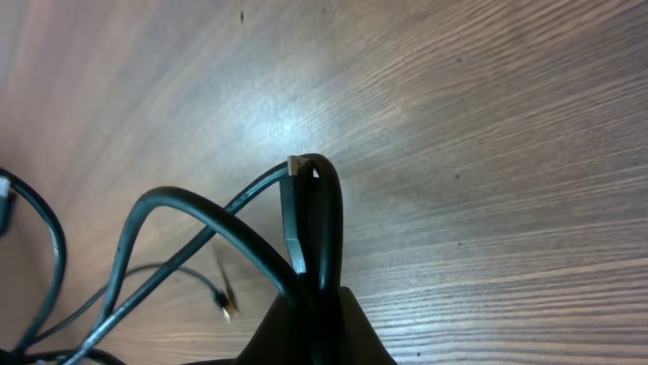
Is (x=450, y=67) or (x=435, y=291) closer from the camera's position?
(x=450, y=67)

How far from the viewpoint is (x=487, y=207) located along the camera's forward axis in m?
0.204

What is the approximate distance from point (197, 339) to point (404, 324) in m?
0.328

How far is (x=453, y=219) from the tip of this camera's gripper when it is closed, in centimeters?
15.2

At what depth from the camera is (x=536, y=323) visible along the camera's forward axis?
0.208 meters

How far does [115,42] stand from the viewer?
0.369 meters

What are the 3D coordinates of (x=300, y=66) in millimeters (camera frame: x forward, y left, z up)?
(249, 15, 88)

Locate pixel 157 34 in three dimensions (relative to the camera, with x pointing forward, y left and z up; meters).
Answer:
(0.328, 0.164, 0.148)

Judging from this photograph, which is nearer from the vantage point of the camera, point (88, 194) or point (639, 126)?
point (639, 126)

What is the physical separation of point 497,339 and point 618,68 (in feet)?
0.582

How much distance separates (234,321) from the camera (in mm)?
395

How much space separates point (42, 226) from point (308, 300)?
867 millimetres

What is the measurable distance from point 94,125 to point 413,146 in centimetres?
44.6

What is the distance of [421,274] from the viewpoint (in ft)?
0.793

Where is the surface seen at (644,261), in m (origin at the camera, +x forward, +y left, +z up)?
(0.170, -0.169, -0.041)

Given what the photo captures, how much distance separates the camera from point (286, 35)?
24.8 cm

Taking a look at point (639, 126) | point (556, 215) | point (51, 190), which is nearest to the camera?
point (639, 126)

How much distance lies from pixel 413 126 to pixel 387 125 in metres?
0.018

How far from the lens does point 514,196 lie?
7.64 inches

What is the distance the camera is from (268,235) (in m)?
0.316

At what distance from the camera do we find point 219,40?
285mm

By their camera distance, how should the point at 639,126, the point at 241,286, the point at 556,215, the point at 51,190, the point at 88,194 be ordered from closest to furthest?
the point at 639,126 → the point at 556,215 → the point at 241,286 → the point at 88,194 → the point at 51,190

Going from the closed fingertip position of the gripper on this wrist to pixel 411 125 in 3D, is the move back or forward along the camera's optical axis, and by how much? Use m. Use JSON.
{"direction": "forward", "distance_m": 0.121}

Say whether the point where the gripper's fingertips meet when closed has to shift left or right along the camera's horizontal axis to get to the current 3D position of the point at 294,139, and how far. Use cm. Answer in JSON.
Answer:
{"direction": "left", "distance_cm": 2.2}

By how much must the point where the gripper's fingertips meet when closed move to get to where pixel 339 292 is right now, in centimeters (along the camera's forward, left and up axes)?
(-0.9, -0.5, 0.6)

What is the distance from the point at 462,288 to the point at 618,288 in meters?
0.083
